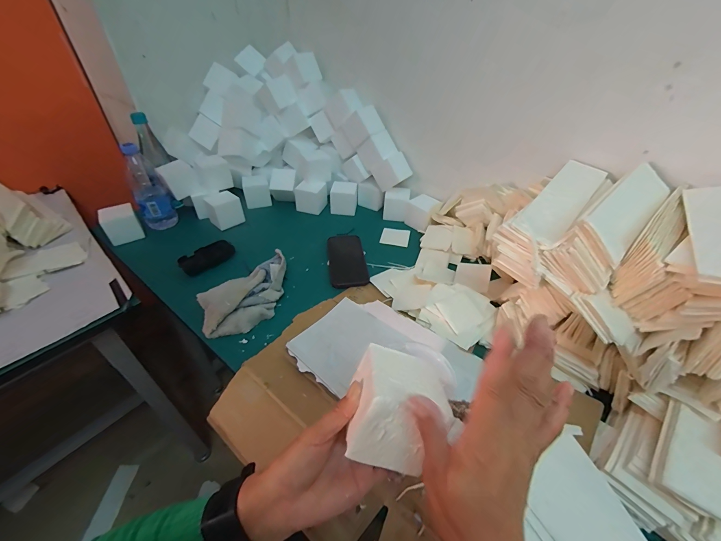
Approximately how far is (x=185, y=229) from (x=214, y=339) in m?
0.424

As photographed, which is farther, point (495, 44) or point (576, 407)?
point (495, 44)

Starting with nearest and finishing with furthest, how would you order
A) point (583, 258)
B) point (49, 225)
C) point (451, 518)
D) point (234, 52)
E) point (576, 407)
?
point (451, 518) → point (583, 258) → point (576, 407) → point (49, 225) → point (234, 52)

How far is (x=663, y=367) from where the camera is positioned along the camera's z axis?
34.9 cm

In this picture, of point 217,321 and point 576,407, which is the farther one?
point 217,321

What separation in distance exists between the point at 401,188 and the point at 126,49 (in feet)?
2.323

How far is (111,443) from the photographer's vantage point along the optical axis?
1068mm

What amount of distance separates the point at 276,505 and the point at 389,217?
68.8cm

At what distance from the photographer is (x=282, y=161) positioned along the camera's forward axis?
36.96 inches

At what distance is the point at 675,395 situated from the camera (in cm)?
36.1

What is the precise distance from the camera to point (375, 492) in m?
0.363

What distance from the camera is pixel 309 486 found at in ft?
0.857

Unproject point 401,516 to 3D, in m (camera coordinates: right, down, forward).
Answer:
(0.045, 0.272, 0.342)

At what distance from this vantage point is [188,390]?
1.166m

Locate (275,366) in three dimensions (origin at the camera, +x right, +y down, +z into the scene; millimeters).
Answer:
(-131, 148, 475)

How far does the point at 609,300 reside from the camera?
15.45 inches

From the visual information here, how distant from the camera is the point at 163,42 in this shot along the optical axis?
2.480 ft

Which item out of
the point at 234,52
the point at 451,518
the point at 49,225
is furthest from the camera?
the point at 234,52

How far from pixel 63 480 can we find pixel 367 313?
121.9cm

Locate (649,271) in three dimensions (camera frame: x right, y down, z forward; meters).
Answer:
(0.333, 0.001, 0.356)

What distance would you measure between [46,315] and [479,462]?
0.781m

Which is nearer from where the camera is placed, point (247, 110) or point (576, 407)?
point (576, 407)

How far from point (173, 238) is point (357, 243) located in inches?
19.15
